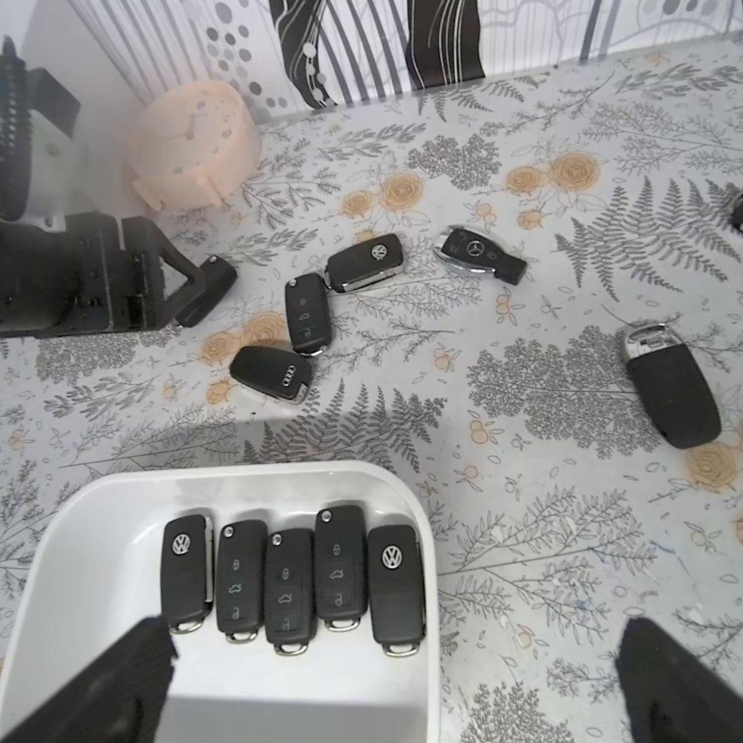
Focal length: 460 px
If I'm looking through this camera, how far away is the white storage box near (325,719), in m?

0.276

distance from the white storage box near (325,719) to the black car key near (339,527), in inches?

4.0

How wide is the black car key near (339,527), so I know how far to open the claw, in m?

0.032

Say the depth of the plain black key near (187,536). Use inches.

12.6

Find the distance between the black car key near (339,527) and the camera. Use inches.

11.9

